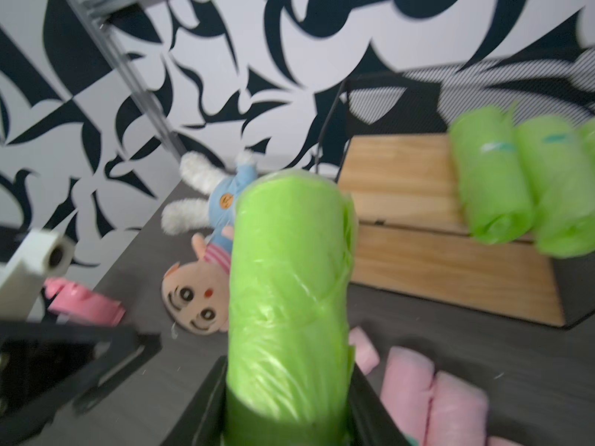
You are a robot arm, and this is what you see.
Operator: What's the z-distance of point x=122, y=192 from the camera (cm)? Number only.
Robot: 67.3
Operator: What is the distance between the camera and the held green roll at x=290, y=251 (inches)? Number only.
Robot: 3.2
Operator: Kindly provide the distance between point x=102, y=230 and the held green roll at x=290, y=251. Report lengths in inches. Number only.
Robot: 29.8
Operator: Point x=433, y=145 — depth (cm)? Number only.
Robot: 33.5
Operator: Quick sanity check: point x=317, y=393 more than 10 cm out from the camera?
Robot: no
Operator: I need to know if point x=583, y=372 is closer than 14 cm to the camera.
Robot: no
